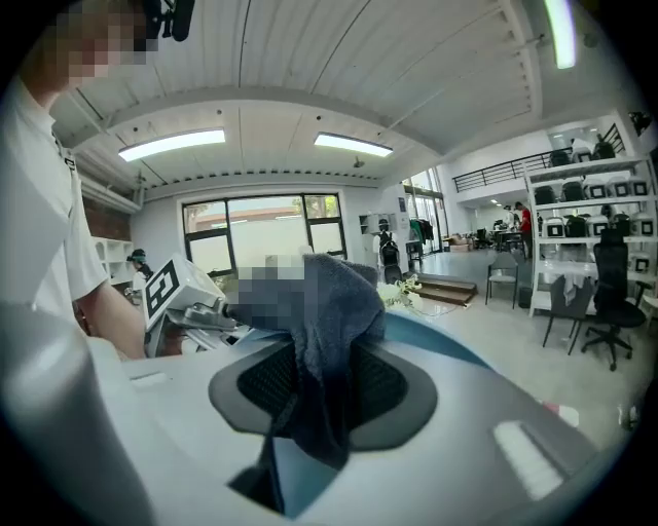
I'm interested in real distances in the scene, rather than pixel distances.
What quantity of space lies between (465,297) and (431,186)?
14.775 ft

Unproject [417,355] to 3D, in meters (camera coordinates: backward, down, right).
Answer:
(-0.063, 0.049, 0.046)

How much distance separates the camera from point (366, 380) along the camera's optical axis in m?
0.074

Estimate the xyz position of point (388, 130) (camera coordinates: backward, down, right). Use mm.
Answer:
(-1707, -1755, 871)

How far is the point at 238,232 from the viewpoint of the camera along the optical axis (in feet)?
9.792

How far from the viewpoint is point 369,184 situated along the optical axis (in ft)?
12.603

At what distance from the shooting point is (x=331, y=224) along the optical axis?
12.544ft

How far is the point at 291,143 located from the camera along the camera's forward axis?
2.112 m

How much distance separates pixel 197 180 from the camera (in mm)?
2351

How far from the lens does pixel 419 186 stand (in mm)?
4530

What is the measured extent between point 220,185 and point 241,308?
3460 millimetres

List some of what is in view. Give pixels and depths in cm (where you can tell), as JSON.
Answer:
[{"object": "plate", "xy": [437, 340]}, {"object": "cloth", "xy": [332, 338], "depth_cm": 8.8}]

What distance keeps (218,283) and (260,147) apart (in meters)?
2.640

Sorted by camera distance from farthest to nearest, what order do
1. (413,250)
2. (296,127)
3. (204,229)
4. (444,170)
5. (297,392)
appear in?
1. (444,170)
2. (413,250)
3. (204,229)
4. (296,127)
5. (297,392)

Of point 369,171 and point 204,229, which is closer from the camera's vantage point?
point 204,229

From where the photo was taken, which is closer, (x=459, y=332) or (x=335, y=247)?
(x=459, y=332)

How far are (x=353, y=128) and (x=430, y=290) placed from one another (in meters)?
3.128

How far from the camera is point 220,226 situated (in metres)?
2.828
